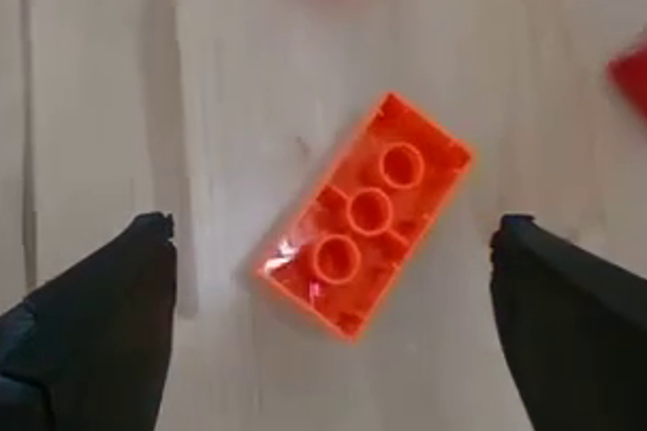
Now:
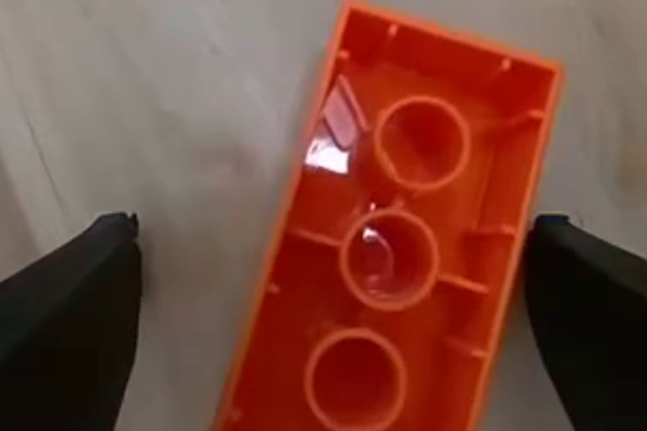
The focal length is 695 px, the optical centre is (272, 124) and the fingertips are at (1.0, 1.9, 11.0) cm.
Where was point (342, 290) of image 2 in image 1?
[344, 217]
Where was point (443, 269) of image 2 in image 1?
[390, 226]
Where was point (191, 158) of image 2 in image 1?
[279, 136]
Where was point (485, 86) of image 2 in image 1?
[439, 151]
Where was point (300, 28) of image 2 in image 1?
[354, 91]
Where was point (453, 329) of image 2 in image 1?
[385, 250]
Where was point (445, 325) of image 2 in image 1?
[381, 248]
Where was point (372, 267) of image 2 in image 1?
[359, 213]
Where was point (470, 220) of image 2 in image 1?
[410, 208]
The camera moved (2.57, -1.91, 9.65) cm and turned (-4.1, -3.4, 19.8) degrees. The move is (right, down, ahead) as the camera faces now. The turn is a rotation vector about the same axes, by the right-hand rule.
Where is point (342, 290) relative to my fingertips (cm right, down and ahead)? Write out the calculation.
In image 1: (344, 217)
Lens distortion: small
With the camera's turn undone = (344, 217) rotated by (4.1, 3.4, -19.8) degrees = (404, 131)
Disparity in y = 131 - 290 = -159 px
Pixels from centre = 131 - 124 = 7 px
Depth = (focal length × move down - pixels from centre × move ahead) / disparity = (695 × (-1.91) - 7 × 9.65) / (-159) = (-1327.45 - 67.55) / (-159) = -1395 / (-159) = 8.8 cm
Right of the camera = (x - centre x) × depth / focal length = (342 - 272) × 8.8 / 695 = 0.9 cm
Down from the camera = (y - centre y) × depth / focal length = (290 - 124) × 8.8 / 695 = 2.1 cm
From the fingertips = (right, down, depth) - fingertips = (0.9, 2.1, 8.8) - (1.0, 1.9, 11.0) = (-0.1, 0.2, -2.2) cm
Between the fingers? yes
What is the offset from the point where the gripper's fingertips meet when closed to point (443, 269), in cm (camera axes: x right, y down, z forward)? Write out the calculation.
In image 1: (390, 226)
Lens distortion: small
With the camera's turn undone = (390, 226) rotated by (4.1, 3.4, -19.8) degrees = (451, 124)
Disparity in y = 124 - 269 = -145 px
Pixels from centre = 124 - 124 = 0 px
Depth = (focal length × move down - pixels from centre × move ahead) / disparity = (695 × (-1.91) - 0 × 9.65) / (-145) = (-1327.45 - 0) / (-145) = -1327.45 / (-145) = 9.2 cm
Right of the camera = (x - centre x) × depth / focal length = (443 - 272) × 9.2 / 695 = 2.3 cm
Down from the camera = (y - centre y) × depth / focal length = (269 - 124) × 9.2 / 695 = 1.9 cm
From the fingertips = (right, down, depth) - fingertips = (2.3, 1.9, 9.2) - (1.0, 1.9, 11.0) = (1.3, 0.0, -1.8) cm
Between the fingers? yes
